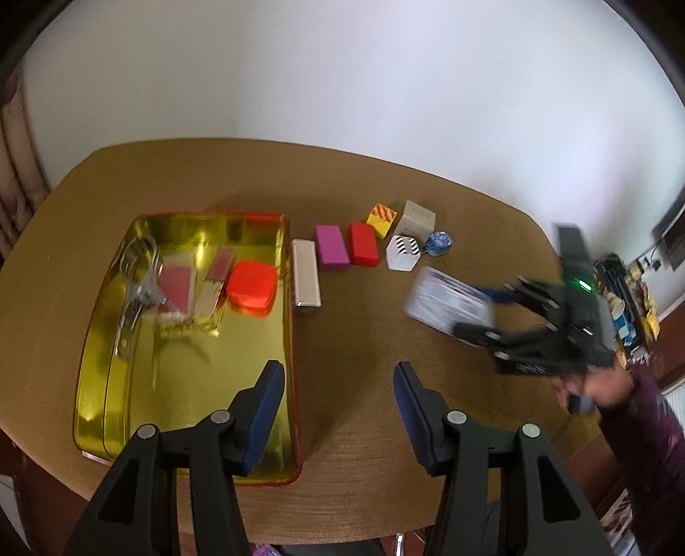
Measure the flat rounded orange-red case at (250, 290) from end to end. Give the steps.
Physical size ≈ 5.5 cm
Endpoints: (245, 314), (257, 261)
Size in the image = √((257 - 245)² + (314 - 261)²) = 54 px
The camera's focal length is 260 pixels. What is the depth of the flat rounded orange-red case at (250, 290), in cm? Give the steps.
Distance = focal length · physical size / size in the image = 260 · 5.5 / 54 = 26.5 cm
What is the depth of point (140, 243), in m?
0.215
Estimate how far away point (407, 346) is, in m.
0.270
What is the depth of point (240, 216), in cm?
25.0
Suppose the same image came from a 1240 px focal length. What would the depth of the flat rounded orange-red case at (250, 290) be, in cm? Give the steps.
Distance = focal length · physical size / size in the image = 1240 · 5.5 / 54 = 126.3 cm
